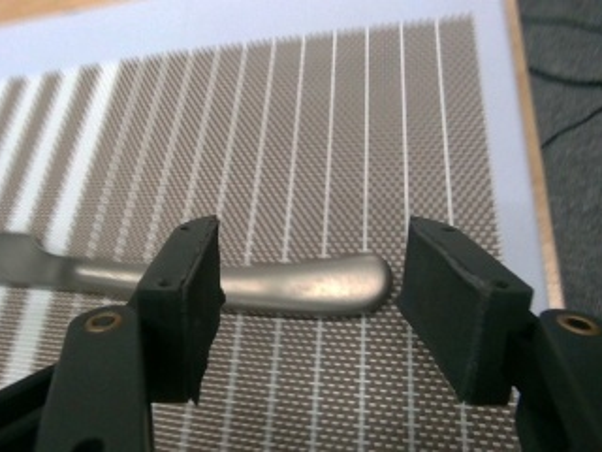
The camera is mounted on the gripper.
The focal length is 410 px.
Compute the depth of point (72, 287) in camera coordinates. ~0.146 m
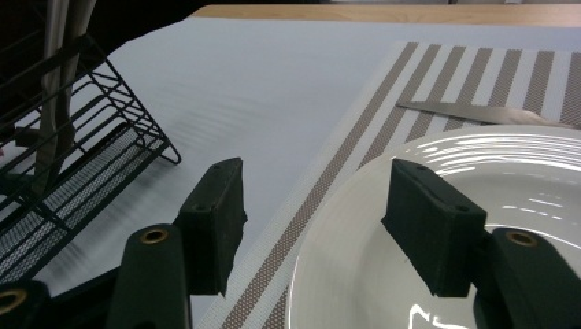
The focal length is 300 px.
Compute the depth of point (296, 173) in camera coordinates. ~0.242 m
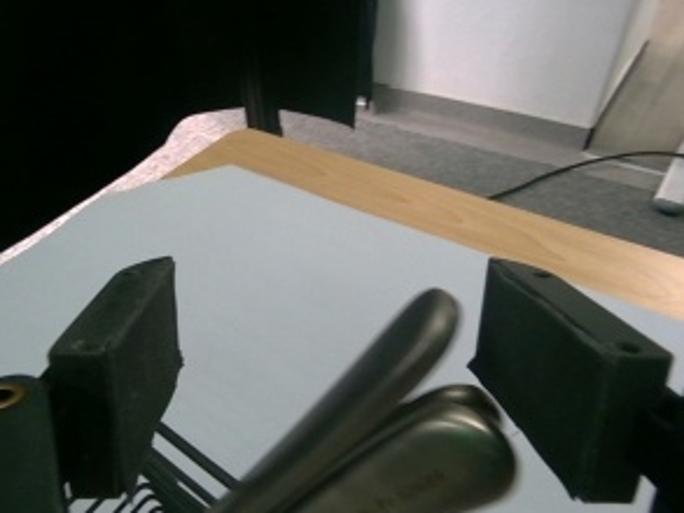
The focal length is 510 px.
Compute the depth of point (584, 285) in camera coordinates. ~0.396 m
